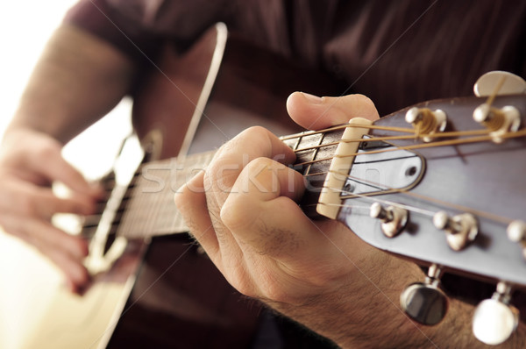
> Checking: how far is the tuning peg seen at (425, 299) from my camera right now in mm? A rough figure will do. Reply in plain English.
Somewhere near 259 millimeters.
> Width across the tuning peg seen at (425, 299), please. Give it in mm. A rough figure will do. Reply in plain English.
Maybe 19 millimeters.
